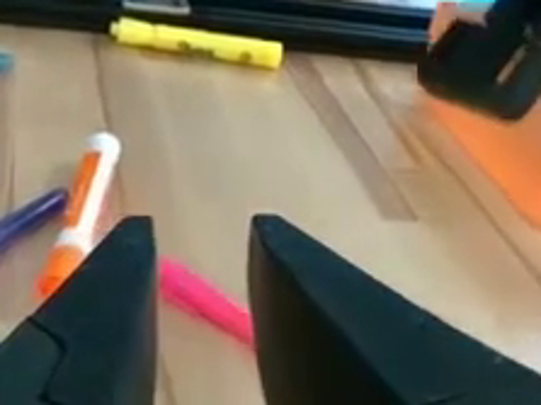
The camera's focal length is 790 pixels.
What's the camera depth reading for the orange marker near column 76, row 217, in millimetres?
Maybe 351 millimetres.
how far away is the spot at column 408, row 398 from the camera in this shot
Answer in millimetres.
Roughly 66 millimetres.
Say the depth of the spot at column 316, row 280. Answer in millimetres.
About 87 millimetres.
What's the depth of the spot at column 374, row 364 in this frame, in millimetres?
Looks like 70 millimetres.
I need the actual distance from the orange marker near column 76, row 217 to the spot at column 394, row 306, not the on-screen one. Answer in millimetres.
They're about 287 millimetres apart.
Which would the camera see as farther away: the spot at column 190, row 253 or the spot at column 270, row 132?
The spot at column 270, row 132 is deeper.
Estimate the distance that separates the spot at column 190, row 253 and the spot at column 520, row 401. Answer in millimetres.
Roughly 316 millimetres.
